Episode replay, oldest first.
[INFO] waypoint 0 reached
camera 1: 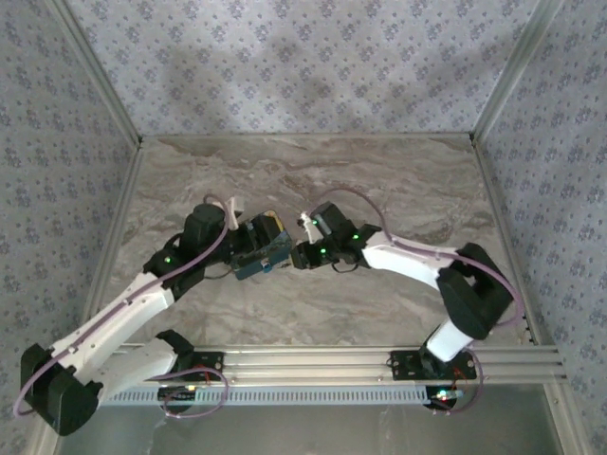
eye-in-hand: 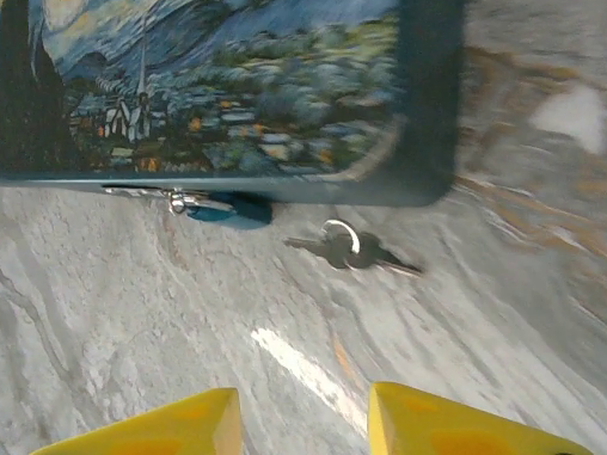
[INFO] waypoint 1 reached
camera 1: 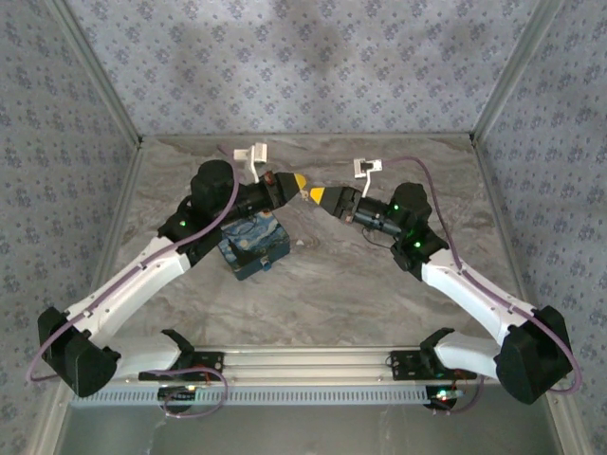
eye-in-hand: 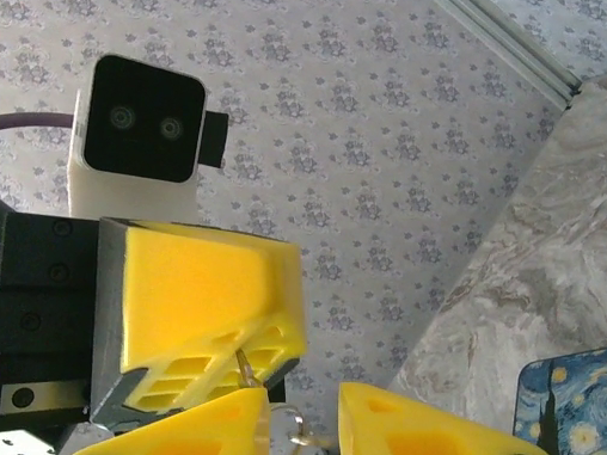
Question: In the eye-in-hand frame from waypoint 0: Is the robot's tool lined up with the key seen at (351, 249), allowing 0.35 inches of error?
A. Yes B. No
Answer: B

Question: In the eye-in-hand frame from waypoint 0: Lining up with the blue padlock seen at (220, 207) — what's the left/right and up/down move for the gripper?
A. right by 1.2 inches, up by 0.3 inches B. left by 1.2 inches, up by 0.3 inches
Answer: B

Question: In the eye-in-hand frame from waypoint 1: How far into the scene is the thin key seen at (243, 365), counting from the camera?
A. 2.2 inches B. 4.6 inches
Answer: B

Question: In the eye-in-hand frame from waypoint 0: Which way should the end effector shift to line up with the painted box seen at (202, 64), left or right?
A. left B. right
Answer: A

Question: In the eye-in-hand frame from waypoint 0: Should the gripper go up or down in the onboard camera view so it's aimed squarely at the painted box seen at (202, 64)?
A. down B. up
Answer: B

